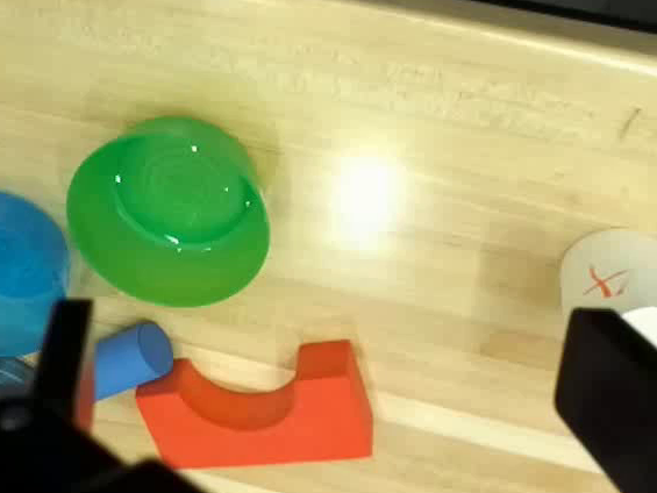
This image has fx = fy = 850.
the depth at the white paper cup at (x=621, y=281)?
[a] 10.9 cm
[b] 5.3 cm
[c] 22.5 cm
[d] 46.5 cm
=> d
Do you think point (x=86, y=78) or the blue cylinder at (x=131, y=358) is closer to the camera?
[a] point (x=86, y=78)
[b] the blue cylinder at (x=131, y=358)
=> a
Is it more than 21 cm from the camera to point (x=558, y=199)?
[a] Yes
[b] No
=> a
